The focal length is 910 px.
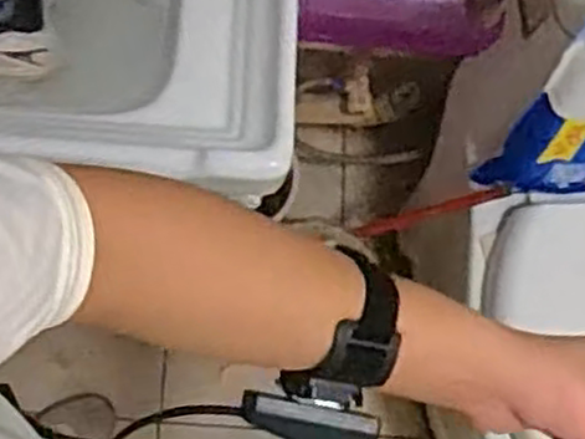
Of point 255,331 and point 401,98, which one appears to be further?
point 401,98

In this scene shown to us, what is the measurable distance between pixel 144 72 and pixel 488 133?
0.705 m

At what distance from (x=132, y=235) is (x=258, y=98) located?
43.5cm

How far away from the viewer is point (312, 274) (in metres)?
0.455

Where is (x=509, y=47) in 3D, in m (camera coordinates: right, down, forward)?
(0.303, -0.243, 1.323)

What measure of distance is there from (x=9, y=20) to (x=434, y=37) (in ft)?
1.589

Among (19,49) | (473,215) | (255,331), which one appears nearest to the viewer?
(255,331)

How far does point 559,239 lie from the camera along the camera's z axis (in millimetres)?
1195

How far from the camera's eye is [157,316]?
0.425 meters

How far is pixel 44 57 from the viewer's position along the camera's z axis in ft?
2.764

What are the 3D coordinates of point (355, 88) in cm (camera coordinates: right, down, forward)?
(9.4, -19.9, 140.1)

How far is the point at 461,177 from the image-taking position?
1465 millimetres

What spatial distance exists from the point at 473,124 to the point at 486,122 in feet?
0.061

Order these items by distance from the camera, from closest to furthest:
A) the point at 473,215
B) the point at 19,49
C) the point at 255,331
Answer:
the point at 255,331, the point at 19,49, the point at 473,215

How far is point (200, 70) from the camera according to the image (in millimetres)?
850

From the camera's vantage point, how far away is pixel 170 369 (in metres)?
1.515

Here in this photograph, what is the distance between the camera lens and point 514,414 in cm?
50.6

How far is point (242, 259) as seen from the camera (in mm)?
439

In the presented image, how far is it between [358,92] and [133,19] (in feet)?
1.940

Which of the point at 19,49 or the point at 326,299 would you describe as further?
the point at 19,49

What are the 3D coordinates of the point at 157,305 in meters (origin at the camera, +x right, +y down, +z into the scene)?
(-0.063, 0.039, 0.419)

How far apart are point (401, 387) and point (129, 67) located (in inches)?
19.14
